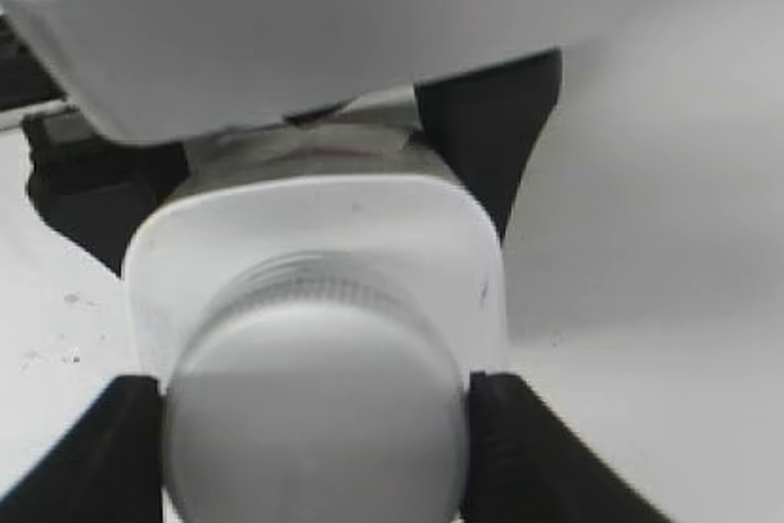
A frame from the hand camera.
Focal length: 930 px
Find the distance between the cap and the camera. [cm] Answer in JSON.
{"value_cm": 10.8}
